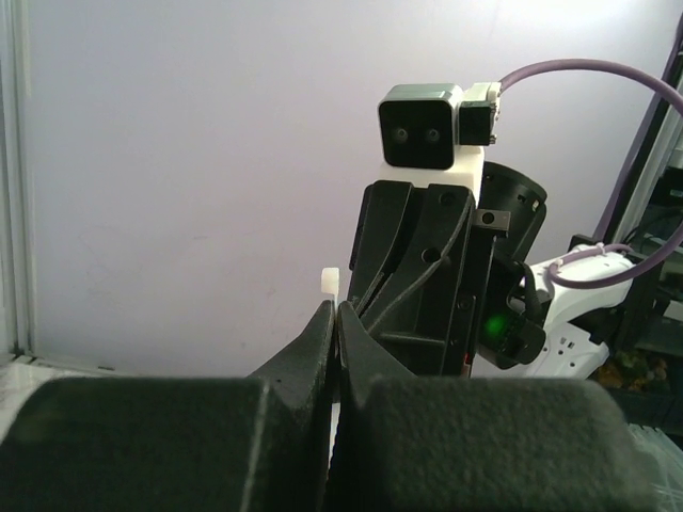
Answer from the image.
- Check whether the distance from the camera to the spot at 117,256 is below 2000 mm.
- yes
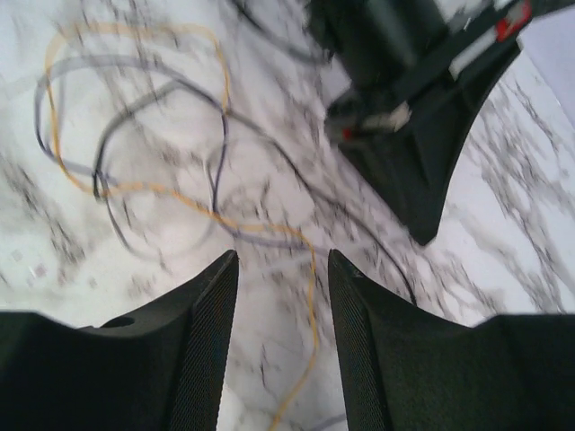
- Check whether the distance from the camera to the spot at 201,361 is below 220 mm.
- yes
